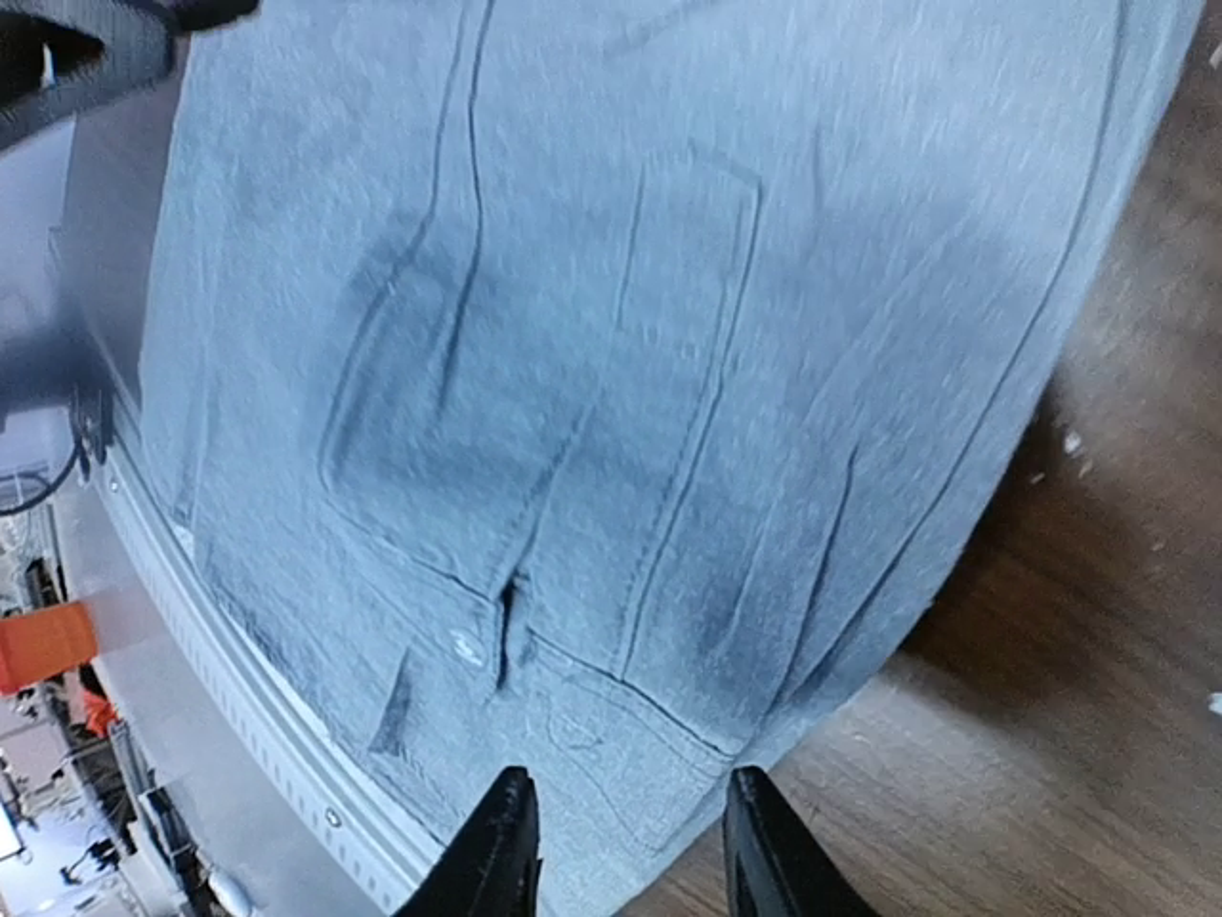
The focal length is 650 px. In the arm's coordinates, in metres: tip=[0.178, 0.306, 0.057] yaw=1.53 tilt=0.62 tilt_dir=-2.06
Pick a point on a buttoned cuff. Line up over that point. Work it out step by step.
Buttoned cuff: pixel (468, 648)
Where the gripper would land: (725, 705)
Offset right in the image ≈ -0.076 m
Offset up in the image ≈ -0.008 m, after correcting for the viewing angle (in raw pixels, the point is above the landing spot)
Image right, in the arm's axes = (cos(yaw), sin(yaw)) = (cos(1.53), sin(1.53)) = (0.041, 0.999)
Image up, in the arm's axes = (-sin(yaw), cos(yaw)) = (-0.999, 0.041)
Move = offset right × image right + offset up × image up = -0.076 × (0.041, 0.999) + (-0.008) × (-0.999, 0.041) = (0.005, -0.076) m
Target = tip + move = (0.178, 0.306) + (0.005, -0.076) = (0.183, 0.230) m
Length of the move = √(0.005² + (-0.076)²) = 0.076 m
Lined up already (within 0.02 m)? 0.076 ≥ 0.02, so no
